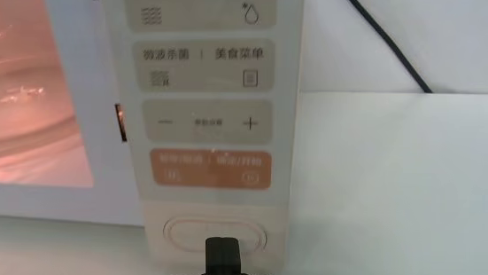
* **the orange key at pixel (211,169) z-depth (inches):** 6.7
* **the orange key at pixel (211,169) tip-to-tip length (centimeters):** 5.9
